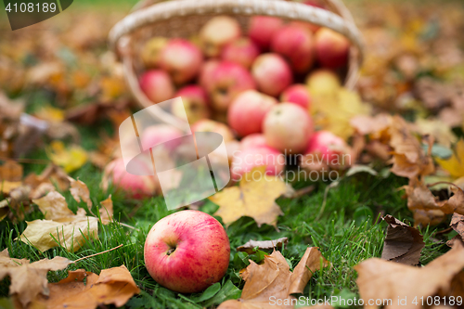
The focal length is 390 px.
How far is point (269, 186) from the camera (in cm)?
44.0
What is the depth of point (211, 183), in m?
0.511
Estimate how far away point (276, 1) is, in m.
0.550
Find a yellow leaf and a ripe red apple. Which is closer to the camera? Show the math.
Yellow leaf: at (251, 198), depth ≈ 43.7 cm
Ripe red apple: at (186, 251), depth ≈ 32.8 cm
Comparison: 32.8 < 43.7
Closer: ripe red apple
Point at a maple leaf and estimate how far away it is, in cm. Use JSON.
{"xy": [90, 289], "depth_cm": 31.9}
